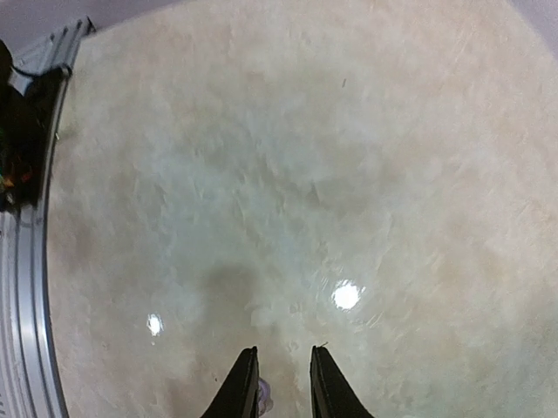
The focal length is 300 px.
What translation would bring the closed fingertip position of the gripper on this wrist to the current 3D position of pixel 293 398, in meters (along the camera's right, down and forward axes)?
(0.008, 0.085, 0.092)

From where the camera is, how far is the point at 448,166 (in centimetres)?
23.3

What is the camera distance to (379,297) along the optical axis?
0.20 meters

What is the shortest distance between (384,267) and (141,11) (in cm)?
44.8

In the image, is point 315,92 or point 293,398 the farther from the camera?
point 315,92

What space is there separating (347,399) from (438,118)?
0.27 metres

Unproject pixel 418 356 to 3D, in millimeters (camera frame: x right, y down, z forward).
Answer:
(104, 112, 188)

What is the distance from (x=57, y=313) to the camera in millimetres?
208

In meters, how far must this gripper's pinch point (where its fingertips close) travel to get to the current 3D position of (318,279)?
0.12

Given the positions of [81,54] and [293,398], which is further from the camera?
[81,54]

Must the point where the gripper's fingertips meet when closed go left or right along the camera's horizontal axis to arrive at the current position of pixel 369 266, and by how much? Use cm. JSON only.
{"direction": "right", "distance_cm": 6.5}

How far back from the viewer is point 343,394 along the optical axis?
0.06 metres

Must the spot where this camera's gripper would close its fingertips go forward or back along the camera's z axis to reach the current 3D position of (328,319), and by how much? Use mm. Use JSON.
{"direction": "forward", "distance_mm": 109}

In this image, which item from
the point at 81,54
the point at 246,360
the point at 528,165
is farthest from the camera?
the point at 81,54

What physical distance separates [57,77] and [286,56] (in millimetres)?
303

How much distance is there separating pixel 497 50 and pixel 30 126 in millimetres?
582

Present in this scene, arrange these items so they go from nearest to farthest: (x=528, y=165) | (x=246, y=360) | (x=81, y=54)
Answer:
(x=246, y=360) < (x=528, y=165) < (x=81, y=54)

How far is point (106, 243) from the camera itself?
22.7 centimetres

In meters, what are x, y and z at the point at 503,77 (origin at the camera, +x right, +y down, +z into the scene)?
(0.270, -0.157, 0.265)

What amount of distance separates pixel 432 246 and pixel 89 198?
304 mm

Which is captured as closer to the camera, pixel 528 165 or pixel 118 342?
pixel 118 342

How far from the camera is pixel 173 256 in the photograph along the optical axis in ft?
0.73

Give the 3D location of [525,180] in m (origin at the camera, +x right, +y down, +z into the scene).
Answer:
(0.243, -0.027, 0.225)

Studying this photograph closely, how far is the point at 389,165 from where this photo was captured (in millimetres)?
236

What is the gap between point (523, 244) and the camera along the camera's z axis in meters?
0.21

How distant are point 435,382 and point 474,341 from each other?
4.6 cm

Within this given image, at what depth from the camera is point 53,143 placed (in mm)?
265
